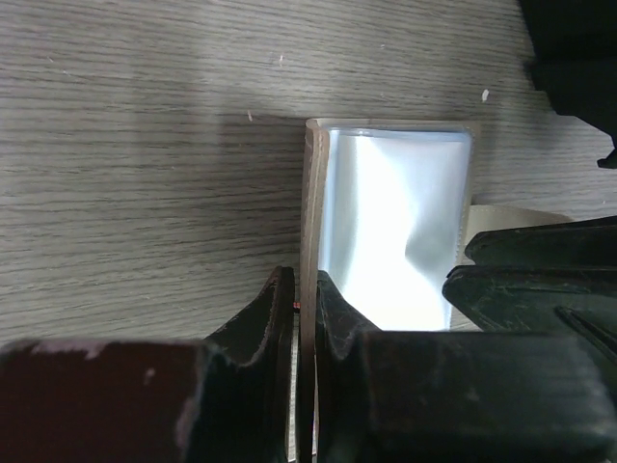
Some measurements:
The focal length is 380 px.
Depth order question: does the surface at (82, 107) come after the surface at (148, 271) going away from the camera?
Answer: No.
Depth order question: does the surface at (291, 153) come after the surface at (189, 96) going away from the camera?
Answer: Yes.
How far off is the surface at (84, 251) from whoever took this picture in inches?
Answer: 5.0 in.
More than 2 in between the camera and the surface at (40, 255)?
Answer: Yes.
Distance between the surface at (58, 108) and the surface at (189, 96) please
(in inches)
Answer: 1.5 in.
